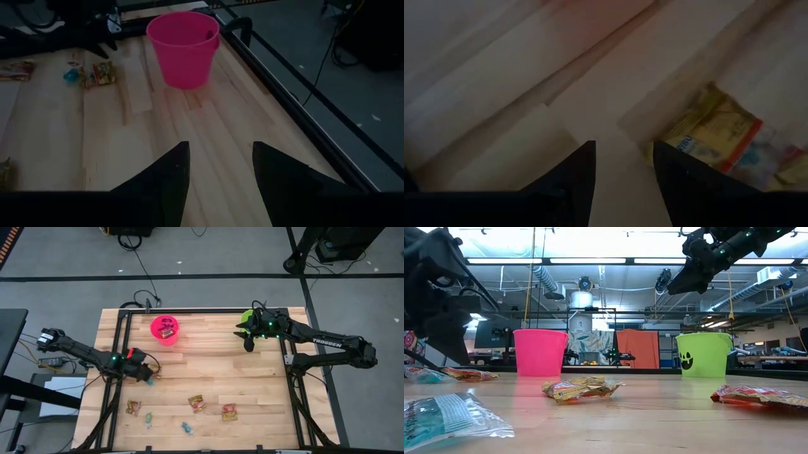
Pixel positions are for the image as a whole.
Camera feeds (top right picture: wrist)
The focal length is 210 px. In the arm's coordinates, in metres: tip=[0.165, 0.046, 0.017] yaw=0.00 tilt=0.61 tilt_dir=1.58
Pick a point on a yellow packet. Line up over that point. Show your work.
Yellow packet: at (719, 142)
Going straight down, the gripper lands at: (622, 155)
Error right in the picture ≈ 0.063 m
Error up in the picture ≈ 0.007 m
Picture right, in the arm's axes = (cos(yaw), sin(yaw)) = (cos(0.00), sin(0.00)) = (1.000, 0.000)
Picture up, in the arm's axes = (-sin(yaw), cos(yaw)) = (0.000, 1.000)
Move = error right × picture right + error up × picture up = 0.063 × (1.000, 0.000) + 0.007 × (0.000, 1.000) = (0.063, 0.007) m
New position = tip + move = (0.165, 0.046) + (0.063, 0.007) = (0.228, 0.053) m
Length of the move = √(0.063² + 0.007²) = 0.063 m
Lined up already (within 0.02 m)? 0.063 ≥ 0.02, so no
